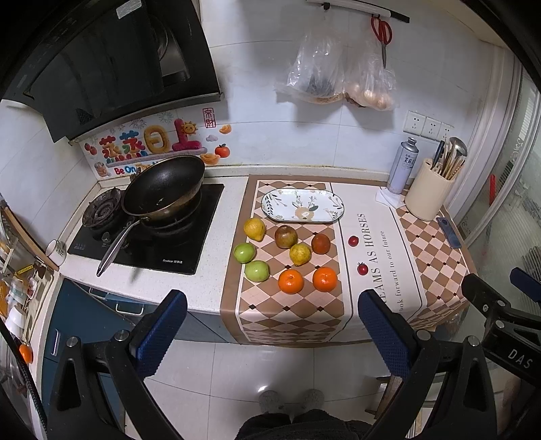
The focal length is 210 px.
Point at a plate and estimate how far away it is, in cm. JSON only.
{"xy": [307, 205], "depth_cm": 69.6}
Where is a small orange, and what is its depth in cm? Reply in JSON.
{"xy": [290, 280], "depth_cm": 47.9}
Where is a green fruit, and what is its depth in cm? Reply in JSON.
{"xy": [245, 251], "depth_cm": 54.0}
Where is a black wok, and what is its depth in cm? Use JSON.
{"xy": [166, 187], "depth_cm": 69.9}
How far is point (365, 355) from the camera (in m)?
1.001
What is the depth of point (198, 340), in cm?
98.3
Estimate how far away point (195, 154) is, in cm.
77.5
